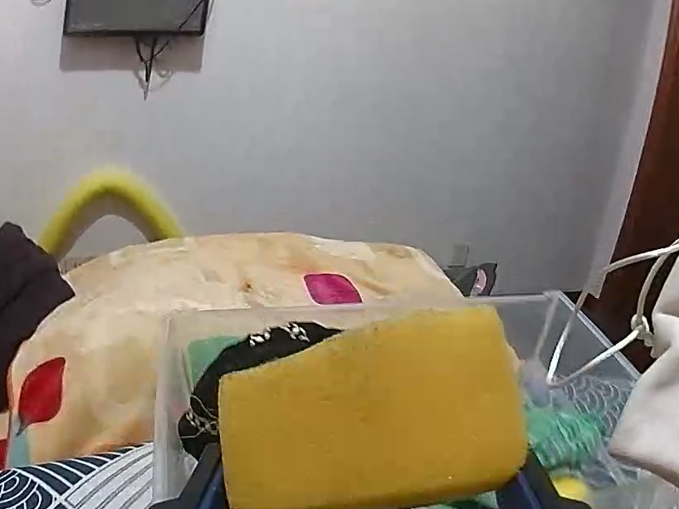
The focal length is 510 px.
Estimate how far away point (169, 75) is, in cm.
123.0
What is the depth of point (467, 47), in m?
1.53
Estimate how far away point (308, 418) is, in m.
0.10
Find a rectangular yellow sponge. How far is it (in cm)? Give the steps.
Location: (370, 423)
Edges: (221, 434), (521, 392)
Span in pixels = sqrt((521 - 221)^2 + (434 - 392)^2) = 303 px
Actual span ≈ 6.7 cm
Depth = focal length * actual span / span in pixels = 510 * 6.7 / 303 = 11.3 cm
